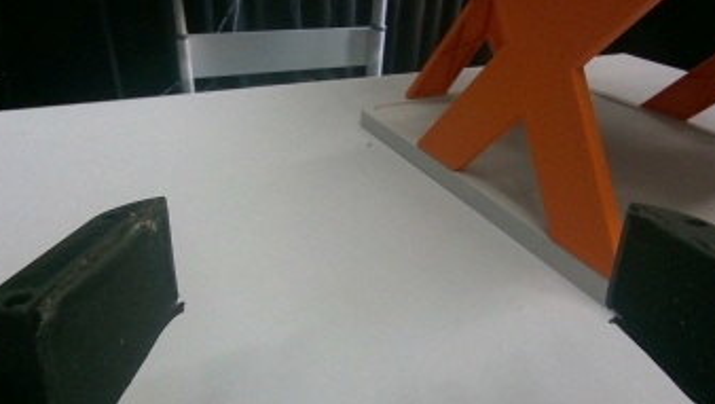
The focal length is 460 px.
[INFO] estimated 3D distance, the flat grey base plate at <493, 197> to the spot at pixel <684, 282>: 0.169 meters
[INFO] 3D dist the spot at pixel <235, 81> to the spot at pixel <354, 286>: 1.580 meters
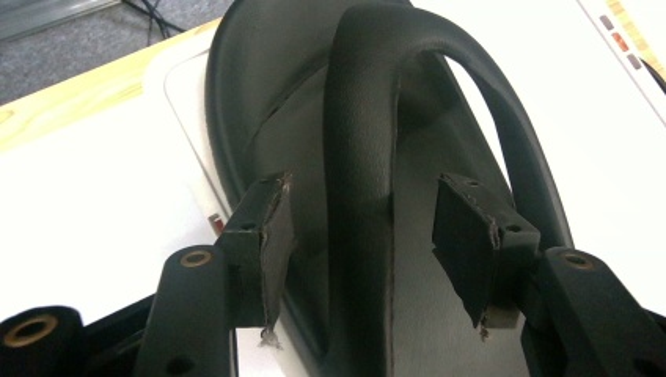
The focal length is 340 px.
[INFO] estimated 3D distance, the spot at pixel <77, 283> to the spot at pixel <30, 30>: 1.082 meters
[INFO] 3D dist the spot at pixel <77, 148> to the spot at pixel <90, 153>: 0.013 meters
